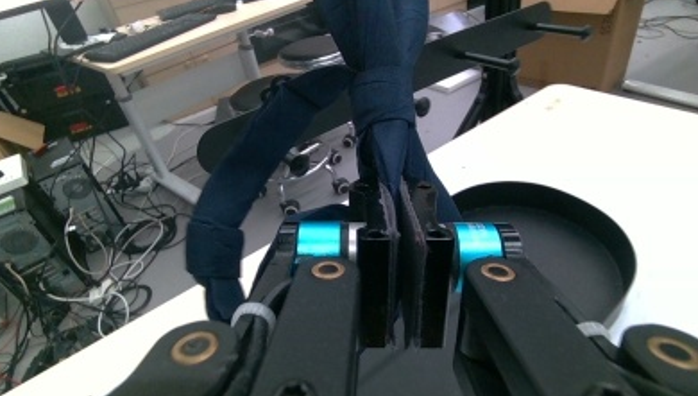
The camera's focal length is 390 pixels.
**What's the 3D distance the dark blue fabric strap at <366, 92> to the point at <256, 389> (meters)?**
0.071 m

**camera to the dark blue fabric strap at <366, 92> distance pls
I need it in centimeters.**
9.6 cm

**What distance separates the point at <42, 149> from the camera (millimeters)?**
1420 mm

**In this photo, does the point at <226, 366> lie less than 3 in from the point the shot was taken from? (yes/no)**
yes

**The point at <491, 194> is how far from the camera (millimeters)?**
368 mm

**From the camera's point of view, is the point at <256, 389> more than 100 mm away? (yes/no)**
no

